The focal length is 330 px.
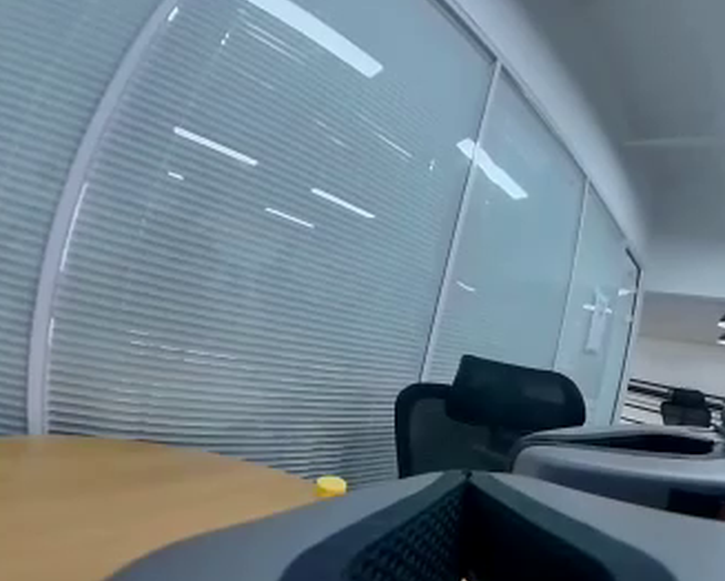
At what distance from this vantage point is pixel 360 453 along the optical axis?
1.071 metres

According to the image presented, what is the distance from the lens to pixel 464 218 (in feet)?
4.091

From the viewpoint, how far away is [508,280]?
1435 mm

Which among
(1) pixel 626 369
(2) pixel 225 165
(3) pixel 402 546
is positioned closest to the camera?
(3) pixel 402 546

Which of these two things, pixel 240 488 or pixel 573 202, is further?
pixel 573 202

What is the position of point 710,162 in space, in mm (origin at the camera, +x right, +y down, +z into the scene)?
(3215, -1357, 2010)

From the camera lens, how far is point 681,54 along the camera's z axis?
139.7cm

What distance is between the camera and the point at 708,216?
234.9cm

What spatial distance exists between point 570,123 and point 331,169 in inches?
64.78

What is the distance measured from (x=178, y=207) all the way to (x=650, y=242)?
4.161m

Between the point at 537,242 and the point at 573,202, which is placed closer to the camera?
the point at 537,242

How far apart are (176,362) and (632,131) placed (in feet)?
11.963

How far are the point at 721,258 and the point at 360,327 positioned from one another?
3.888 meters

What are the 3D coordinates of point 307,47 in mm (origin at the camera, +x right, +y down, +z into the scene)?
(-188, -673, 865)

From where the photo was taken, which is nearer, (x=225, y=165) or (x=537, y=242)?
(x=225, y=165)

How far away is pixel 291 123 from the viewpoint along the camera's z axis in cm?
87.9

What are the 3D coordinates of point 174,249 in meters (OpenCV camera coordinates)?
(-0.434, -0.095, 0.770)

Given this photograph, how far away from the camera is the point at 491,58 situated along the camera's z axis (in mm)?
1258

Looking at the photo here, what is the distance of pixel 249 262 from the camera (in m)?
0.863

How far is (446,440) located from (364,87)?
1.029 m

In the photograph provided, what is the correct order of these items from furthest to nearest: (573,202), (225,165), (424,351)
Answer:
(573,202) > (424,351) > (225,165)

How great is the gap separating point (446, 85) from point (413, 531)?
1388mm

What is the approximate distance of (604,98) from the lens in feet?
6.401
